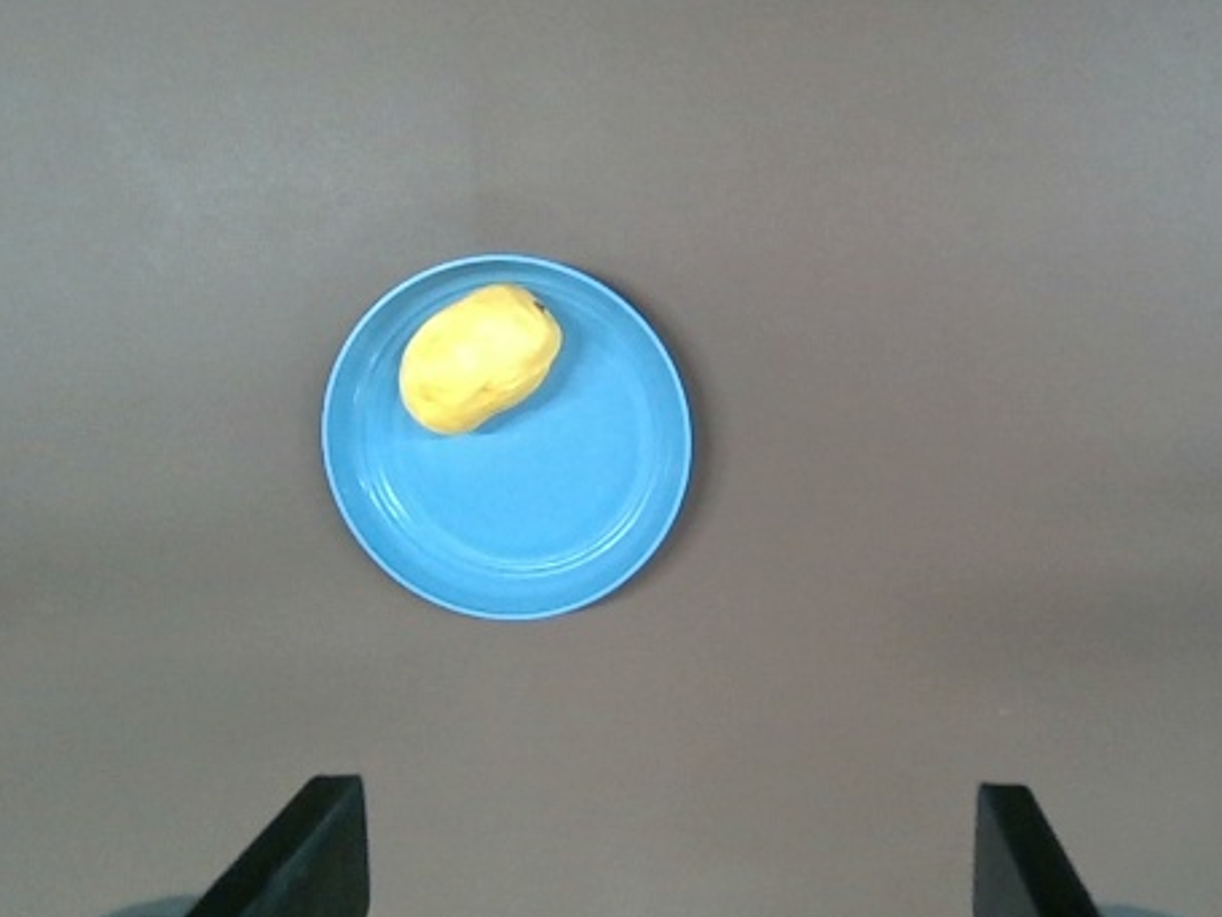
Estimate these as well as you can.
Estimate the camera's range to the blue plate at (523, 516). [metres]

0.579 metres

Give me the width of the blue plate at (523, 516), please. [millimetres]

200 millimetres

